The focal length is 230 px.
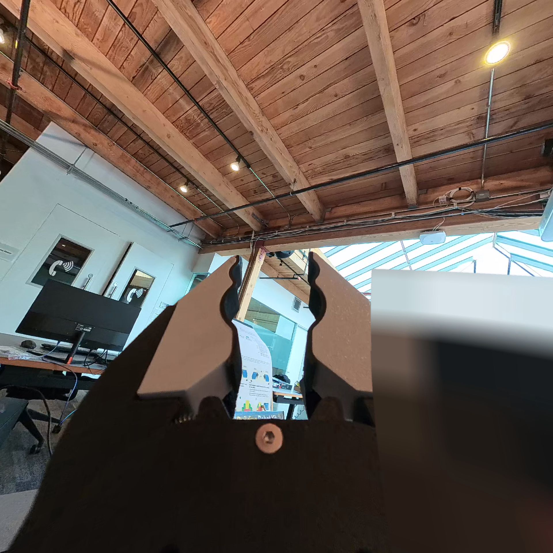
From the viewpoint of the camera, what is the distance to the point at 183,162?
3114mm

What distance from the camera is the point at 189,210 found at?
453.6 centimetres

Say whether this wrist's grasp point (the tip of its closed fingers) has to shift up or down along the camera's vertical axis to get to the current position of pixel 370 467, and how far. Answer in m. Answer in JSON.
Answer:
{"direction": "down", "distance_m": 0.052}

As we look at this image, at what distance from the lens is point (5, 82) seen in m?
2.658

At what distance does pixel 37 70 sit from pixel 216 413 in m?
4.657

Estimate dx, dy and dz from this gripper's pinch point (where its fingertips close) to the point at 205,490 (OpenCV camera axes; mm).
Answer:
(-13, 54, -110)

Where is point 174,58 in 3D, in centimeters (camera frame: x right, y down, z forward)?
(-98.5, -210.1, 223.7)

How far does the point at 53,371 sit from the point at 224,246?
3.781 m

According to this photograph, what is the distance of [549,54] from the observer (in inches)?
61.92

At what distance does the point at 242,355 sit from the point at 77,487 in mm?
813

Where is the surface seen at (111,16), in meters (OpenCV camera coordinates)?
(-1.466, -2.313, 2.062)

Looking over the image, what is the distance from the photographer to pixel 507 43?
146.7 cm

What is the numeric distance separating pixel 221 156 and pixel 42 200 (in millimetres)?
2743

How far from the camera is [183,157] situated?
306.6 cm

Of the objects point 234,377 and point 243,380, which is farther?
point 243,380

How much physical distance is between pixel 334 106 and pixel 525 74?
1.375 metres

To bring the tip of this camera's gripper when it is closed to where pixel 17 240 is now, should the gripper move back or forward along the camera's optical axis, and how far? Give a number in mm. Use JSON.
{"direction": "forward", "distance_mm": 3074}

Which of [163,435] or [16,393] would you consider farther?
[16,393]

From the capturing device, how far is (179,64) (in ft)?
7.435

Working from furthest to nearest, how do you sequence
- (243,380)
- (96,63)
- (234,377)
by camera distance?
1. (96,63)
2. (243,380)
3. (234,377)

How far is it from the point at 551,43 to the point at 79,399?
5432mm

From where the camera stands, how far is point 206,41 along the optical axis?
1906mm

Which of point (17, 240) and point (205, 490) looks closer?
point (205, 490)

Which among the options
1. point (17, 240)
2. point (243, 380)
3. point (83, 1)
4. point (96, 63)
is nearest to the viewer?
point (243, 380)

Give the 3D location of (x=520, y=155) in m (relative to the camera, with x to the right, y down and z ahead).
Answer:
(2.308, -1.138, 2.191)

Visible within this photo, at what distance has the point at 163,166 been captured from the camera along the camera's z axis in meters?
3.768

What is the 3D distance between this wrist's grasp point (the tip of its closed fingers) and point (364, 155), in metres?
2.990
